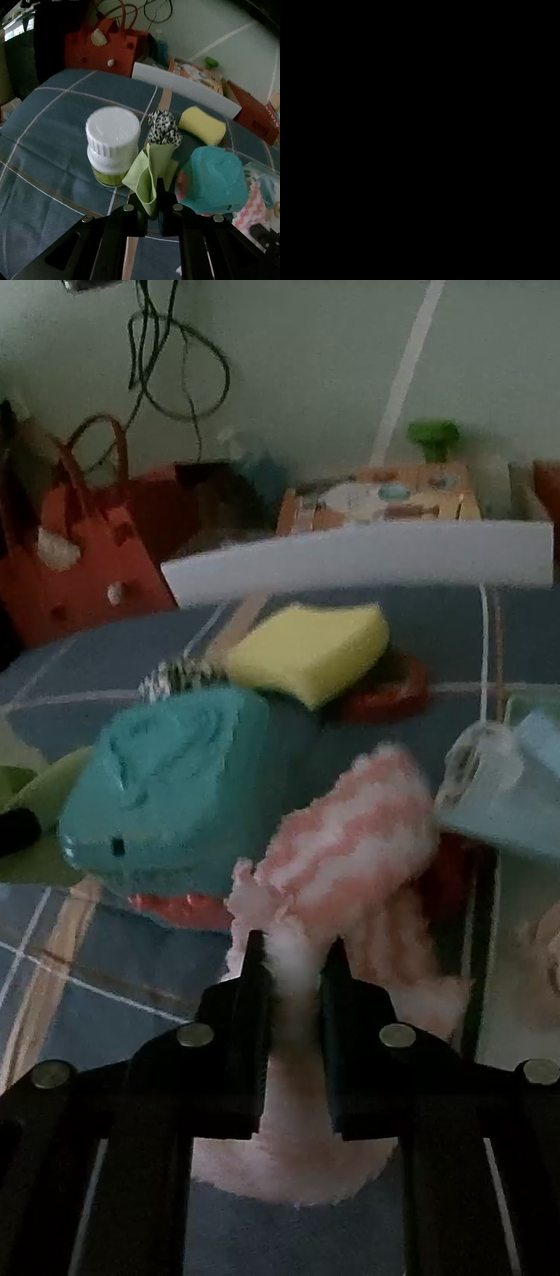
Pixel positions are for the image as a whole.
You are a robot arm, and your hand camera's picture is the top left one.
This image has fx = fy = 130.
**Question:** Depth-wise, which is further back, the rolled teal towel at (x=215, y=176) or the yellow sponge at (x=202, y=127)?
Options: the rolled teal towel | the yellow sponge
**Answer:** the yellow sponge

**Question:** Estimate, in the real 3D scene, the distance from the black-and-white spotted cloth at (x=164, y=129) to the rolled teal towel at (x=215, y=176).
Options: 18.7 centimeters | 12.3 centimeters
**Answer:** 12.3 centimeters

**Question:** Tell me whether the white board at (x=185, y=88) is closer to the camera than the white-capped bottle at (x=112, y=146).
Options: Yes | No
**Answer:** No

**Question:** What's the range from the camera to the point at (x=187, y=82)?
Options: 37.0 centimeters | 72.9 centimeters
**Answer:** 37.0 centimeters

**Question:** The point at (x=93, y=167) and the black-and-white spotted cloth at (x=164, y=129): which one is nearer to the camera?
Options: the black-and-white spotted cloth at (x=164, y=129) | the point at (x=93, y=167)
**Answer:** the point at (x=93, y=167)

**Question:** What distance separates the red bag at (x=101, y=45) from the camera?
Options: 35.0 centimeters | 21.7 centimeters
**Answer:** 35.0 centimeters

